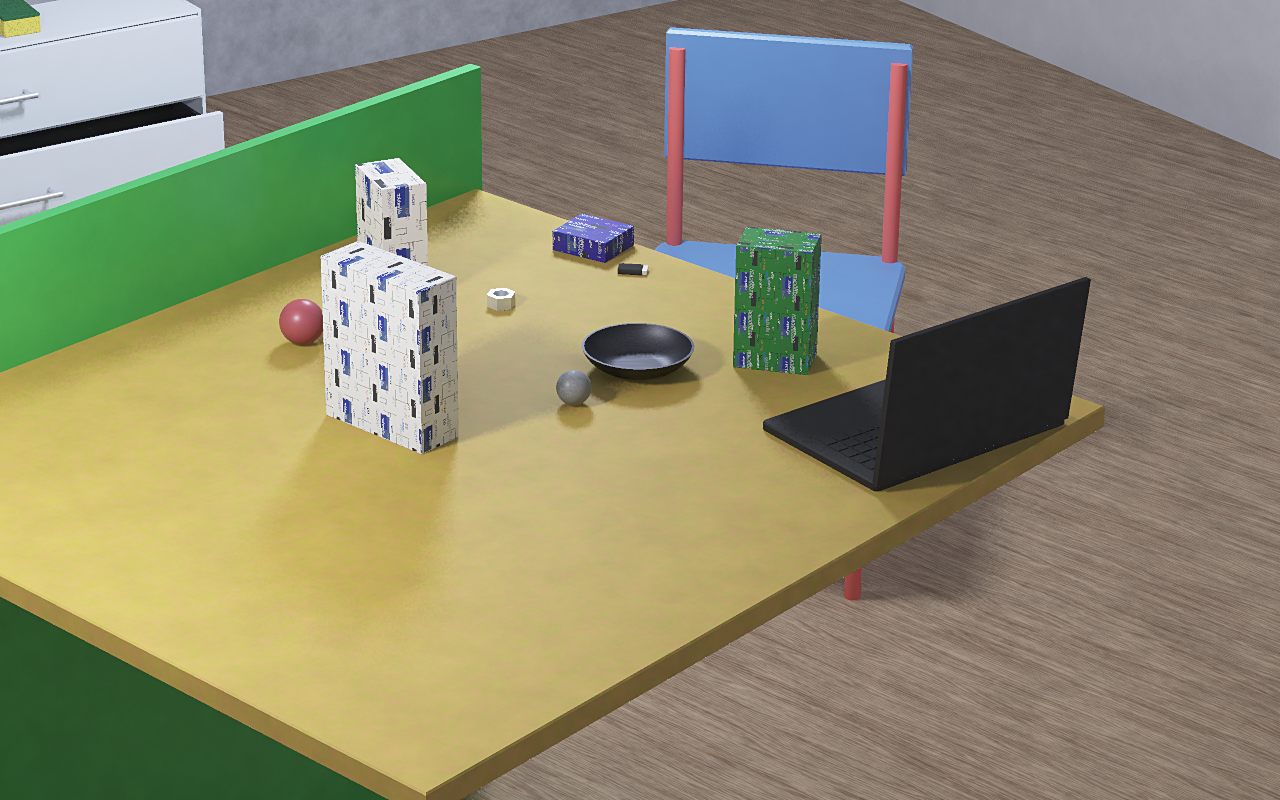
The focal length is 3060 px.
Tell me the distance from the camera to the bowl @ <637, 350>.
12.4 feet

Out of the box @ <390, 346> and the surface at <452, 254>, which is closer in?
the box @ <390, 346>

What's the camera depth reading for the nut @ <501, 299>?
12.8 feet

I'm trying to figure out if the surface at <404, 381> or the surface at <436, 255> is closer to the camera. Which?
the surface at <404, 381>

